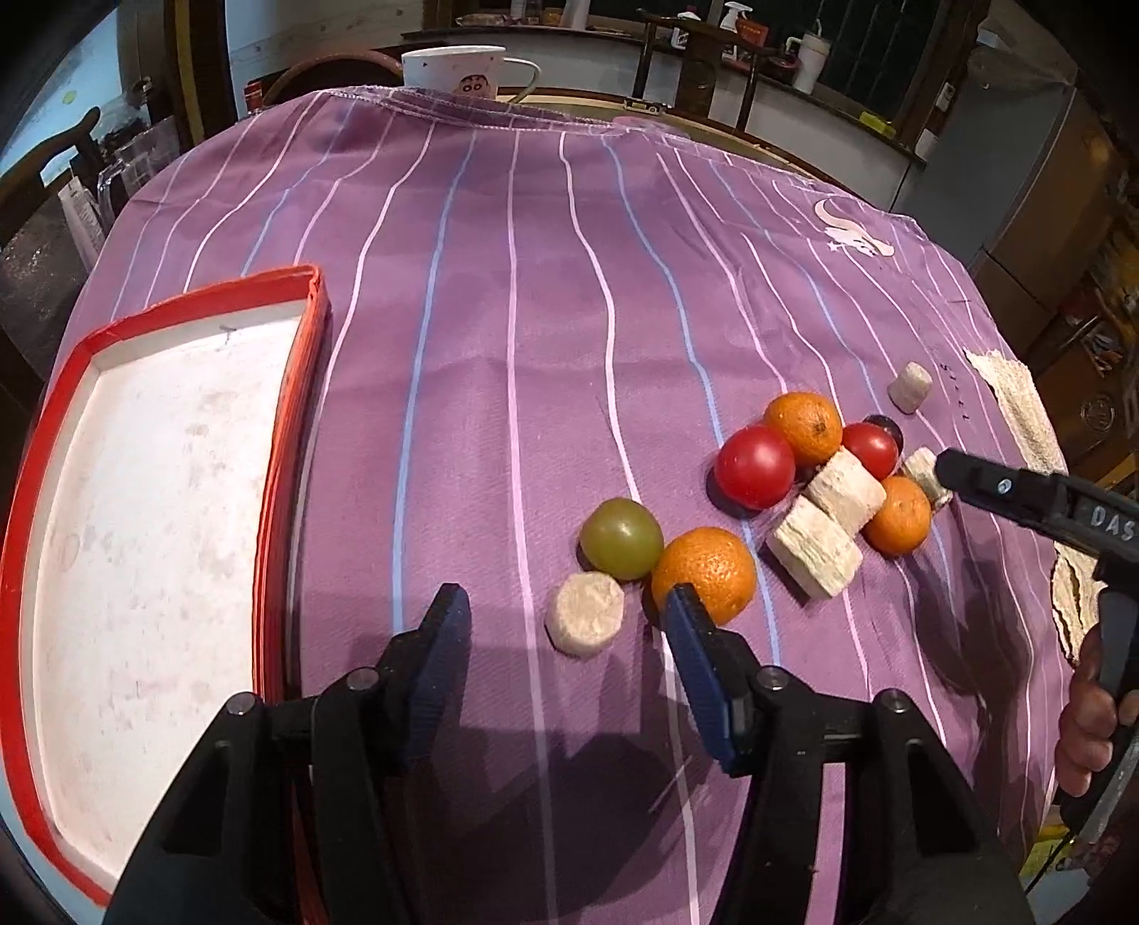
What width must the gripper clear to close on the green fruit located at 623,541, in cm?
Answer: 2.6 cm
The smaller tomato located at 868,441 and the green fruit located at 623,541: which one is nearer to the camera?
Answer: The green fruit
